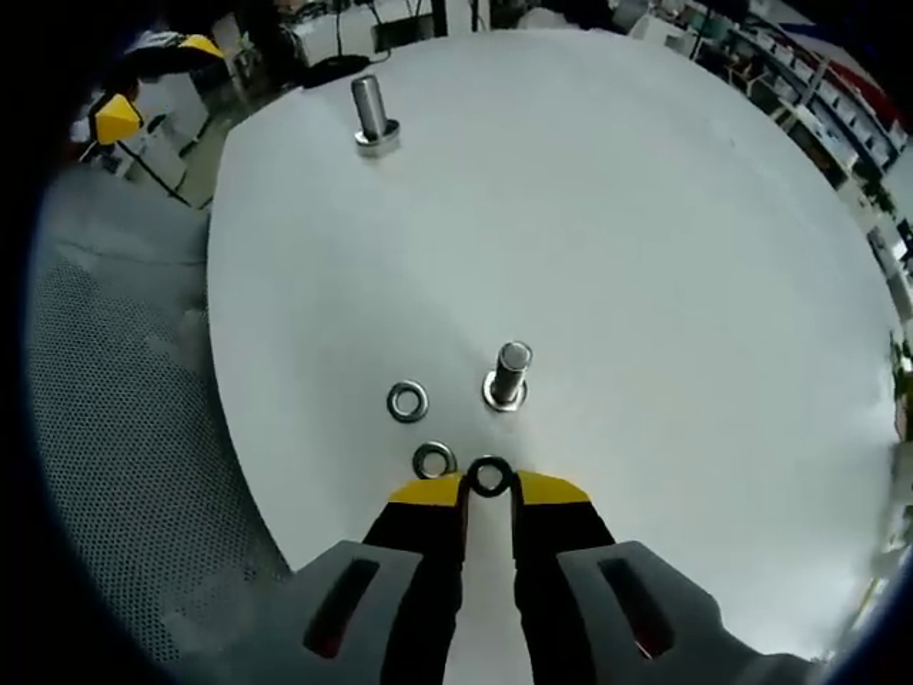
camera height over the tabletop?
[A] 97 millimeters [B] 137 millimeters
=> [B] 137 millimeters
